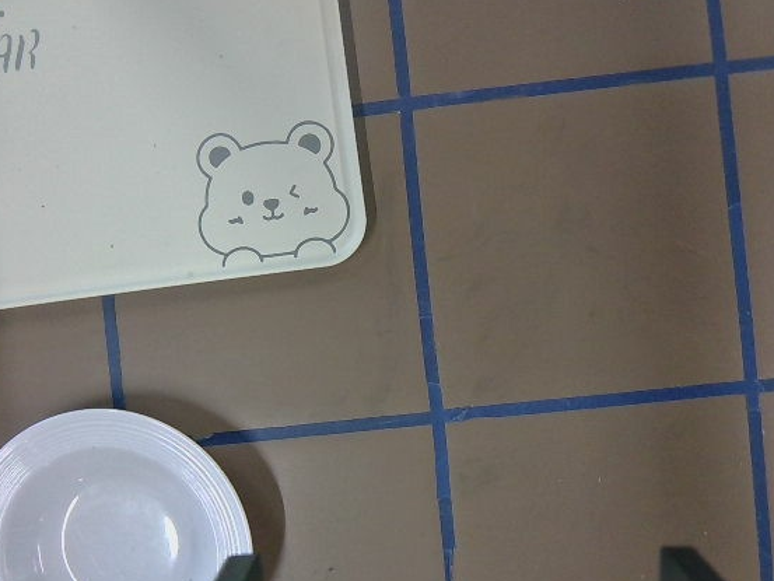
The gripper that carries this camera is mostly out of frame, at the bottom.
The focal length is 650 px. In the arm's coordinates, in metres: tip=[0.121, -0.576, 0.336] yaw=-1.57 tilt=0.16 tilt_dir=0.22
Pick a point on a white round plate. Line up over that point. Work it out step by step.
White round plate: pixel (102, 522)
Going straight down, the gripper lands at: (442, 423)
Error right in the picture ≈ -0.264 m
Error up in the picture ≈ -0.071 m
Picture right, in the arm's axes = (cos(yaw), sin(yaw)) = (cos(-1.57), sin(-1.57)) = (0.001, -1.000)
Picture up, in the arm's axes = (-sin(yaw), cos(yaw)) = (1.000, 0.001)
Move = error right × picture right + error up × picture up = -0.264 × (0.001, -1.000) + (-0.071) × (1.000, 0.001) = (-0.071, 0.264) m
New position = tip + move = (0.121, -0.576) + (-0.071, 0.264) = (0.050, -0.312) m
Length of the move = √((-0.071)² + 0.264²) = 0.273 m
Lined up to begin with (within 0.02 m)? 0.273 ≥ 0.02, so no
